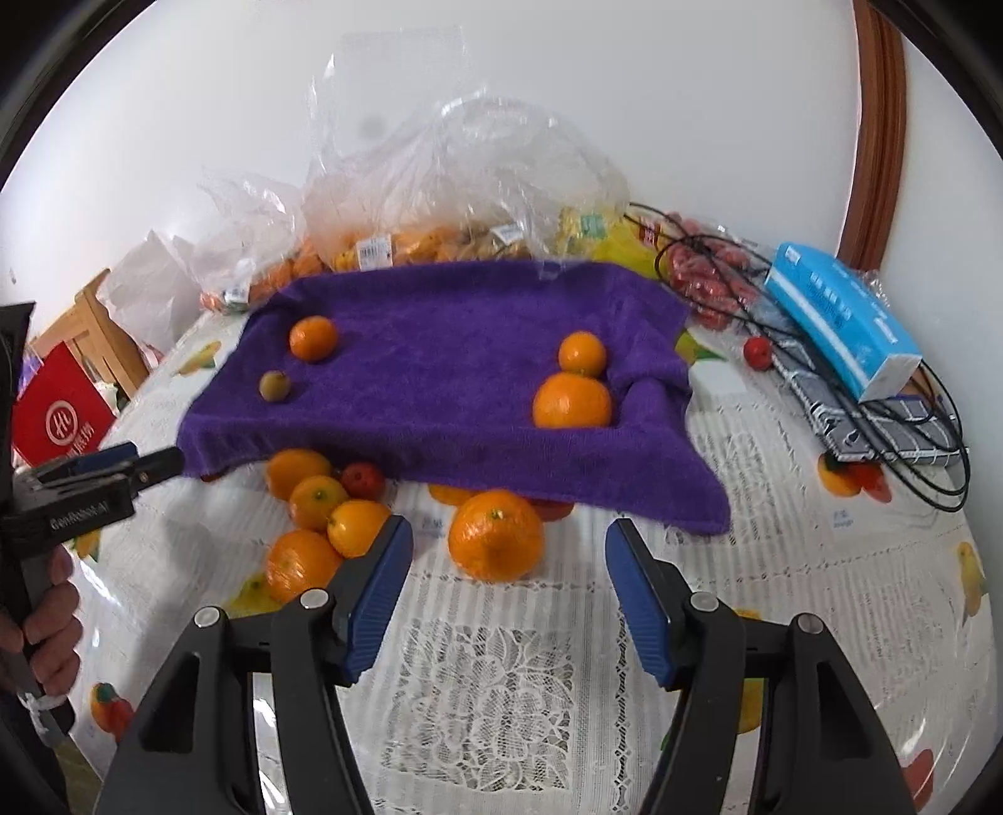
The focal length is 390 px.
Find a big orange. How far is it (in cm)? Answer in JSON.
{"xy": [494, 533], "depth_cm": 15.2}
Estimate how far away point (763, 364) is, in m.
0.259
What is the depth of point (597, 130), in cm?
35.5
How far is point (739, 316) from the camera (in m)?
0.270
